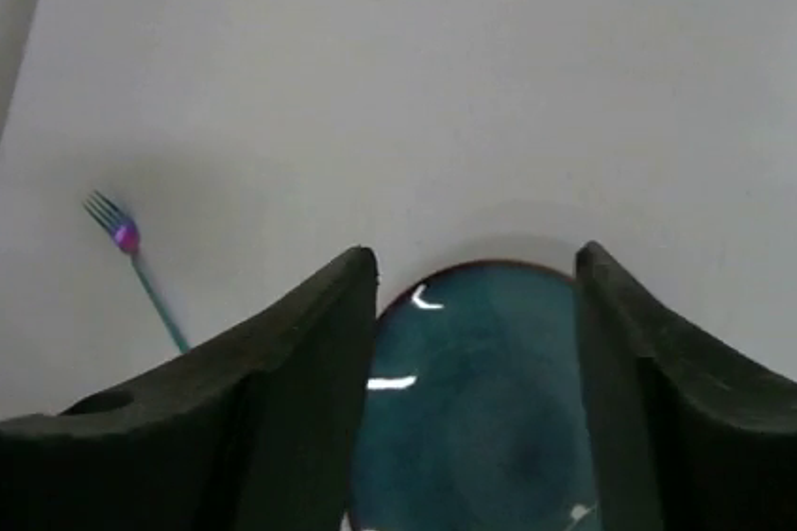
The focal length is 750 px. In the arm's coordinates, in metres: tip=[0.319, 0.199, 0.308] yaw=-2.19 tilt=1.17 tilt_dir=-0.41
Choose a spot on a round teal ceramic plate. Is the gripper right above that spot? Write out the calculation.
Round teal ceramic plate: at (473, 505)
Spot straight below the gripper: (725, 314)
Error right in the image ≈ -0.148 m
Error up in the image ≈ -0.103 m
Image right, in the arm's axes = (cos(yaw), sin(yaw)) = (cos(-2.19), sin(-2.19)) = (-0.580, -0.814)
Image up, in the arm's axes = (-sin(yaw), cos(yaw)) = (0.814, -0.580)
Move = error right × image right + error up × image up = -0.148 × (-0.580, -0.814) + (-0.103) × (0.814, -0.580) = (0.002, 0.180) m
New position = tip + move = (0.319, 0.199) + (0.002, 0.180) = (0.321, 0.379) m
Distance to move = √(0.002² + 0.180²) = 0.180 m
Lined up (within 0.02 m)? 0.180 ≥ 0.02, so no
